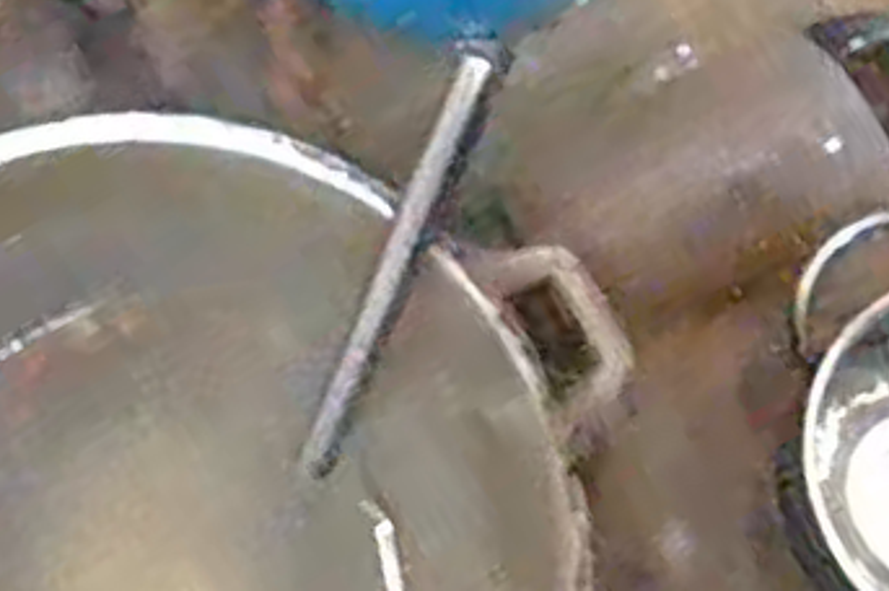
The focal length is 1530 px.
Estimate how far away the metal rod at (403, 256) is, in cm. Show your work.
Endpoints: (489, 38), (303, 470)
True size ≈ 21.9 cm
Size in the image = √((489 − 303)² + (470 − 38)²) = 470 px
Depth = focal length × true size ÷ size in the image = 1530 × 21.9 ÷ 470 = 71.3 cm
